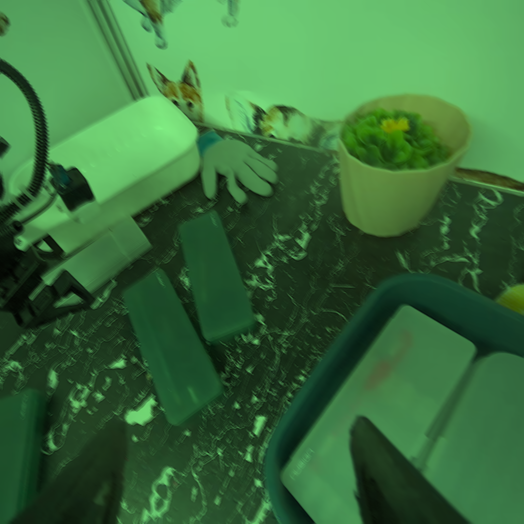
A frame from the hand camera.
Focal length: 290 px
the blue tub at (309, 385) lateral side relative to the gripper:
right
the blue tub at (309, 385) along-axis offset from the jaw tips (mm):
128
